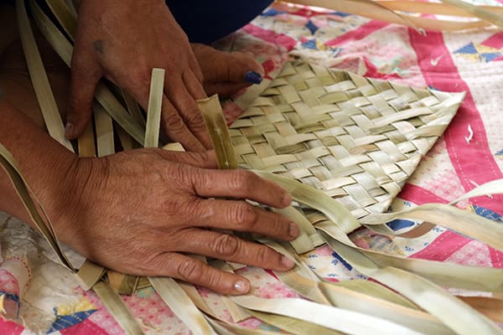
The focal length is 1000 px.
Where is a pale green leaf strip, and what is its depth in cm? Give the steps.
Location: (315, 201)
Endpoints: (253, 170), (360, 226)
Size in the image = √((360 − 253)² + (226 − 170)²) = 121 px
True size ≈ 9.3 cm
Depth = focal length × true size ÷ size in the image = 1000 × 9.3 ÷ 121 = 76.9 cm
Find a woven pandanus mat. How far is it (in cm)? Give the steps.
Location: (342, 132)
Endpoints: (230, 129), (439, 136)
Size in the image = √((439 − 230)² + (136 − 129)²) = 209 px
True size ≈ 18.5 cm
Depth = focal length × true size ÷ size in the image = 1000 × 18.5 ÷ 209 = 88.5 cm
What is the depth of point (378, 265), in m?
0.728
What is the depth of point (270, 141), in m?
0.872
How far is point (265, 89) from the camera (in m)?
0.953
